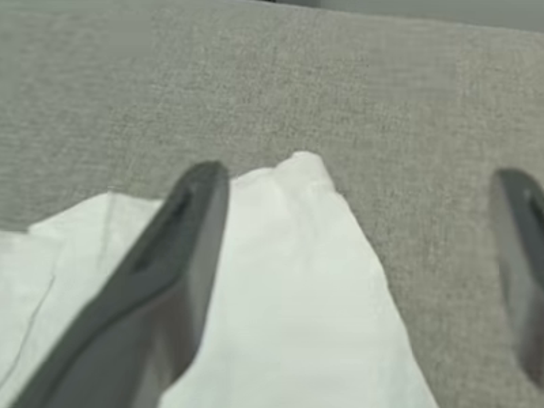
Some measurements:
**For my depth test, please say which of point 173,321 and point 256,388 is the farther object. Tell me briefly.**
Of the pair point 173,321 and point 256,388, the one farther out is point 256,388.

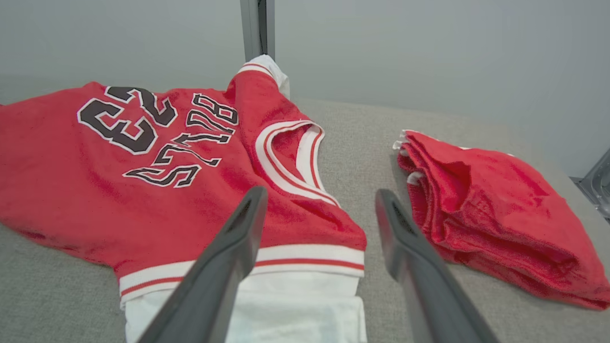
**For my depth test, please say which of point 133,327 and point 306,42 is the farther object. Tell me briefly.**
Of the pair point 133,327 and point 306,42, the one farther out is point 306,42.

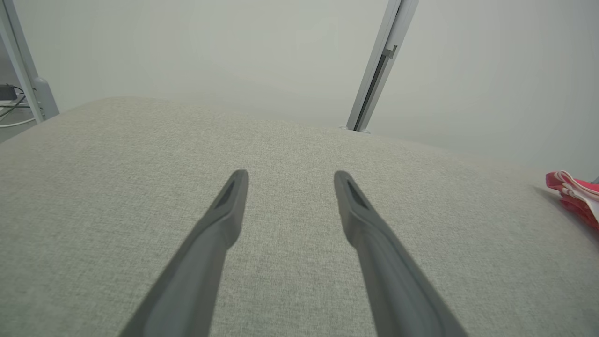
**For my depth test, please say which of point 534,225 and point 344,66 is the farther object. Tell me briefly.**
Of the pair point 534,225 and point 344,66, the one farther out is point 344,66.

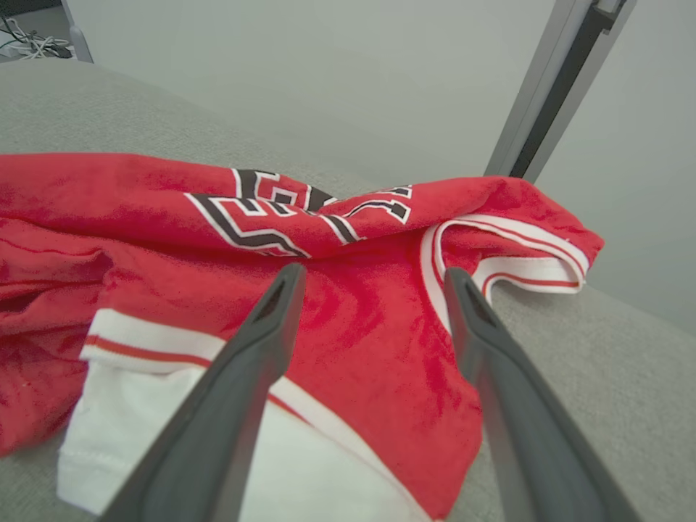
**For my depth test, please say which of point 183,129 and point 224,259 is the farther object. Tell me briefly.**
Of the pair point 183,129 and point 224,259, the one farther out is point 183,129.

